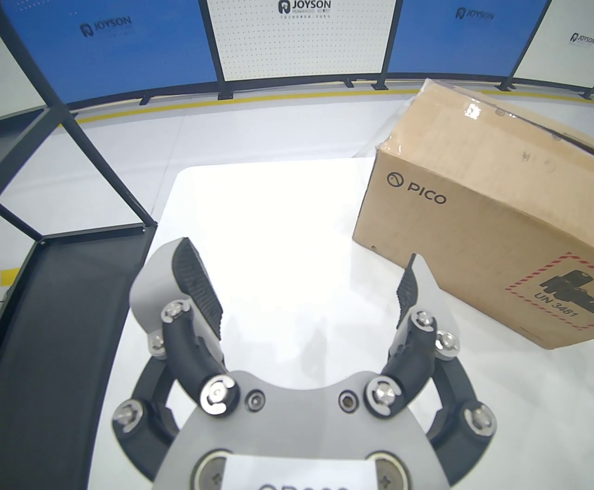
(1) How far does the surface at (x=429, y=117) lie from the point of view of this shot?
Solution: Depth: 0.227 m.
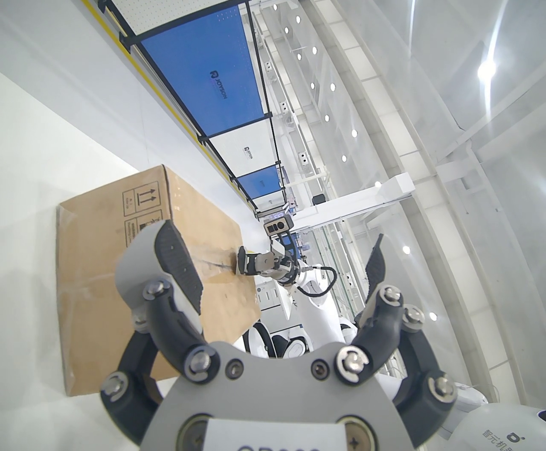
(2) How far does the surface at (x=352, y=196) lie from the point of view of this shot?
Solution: Depth: 7.931 m.
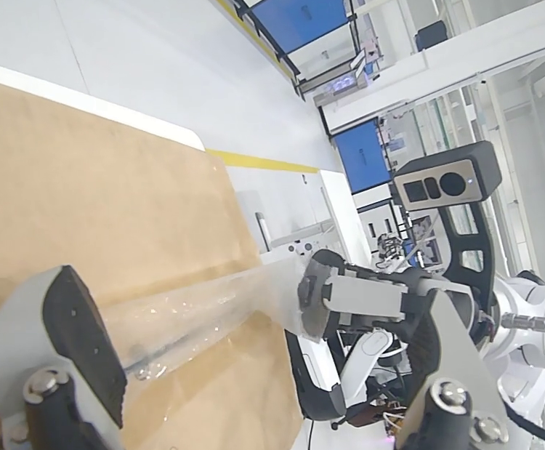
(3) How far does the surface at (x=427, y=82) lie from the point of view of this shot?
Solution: Depth: 6.925 m.
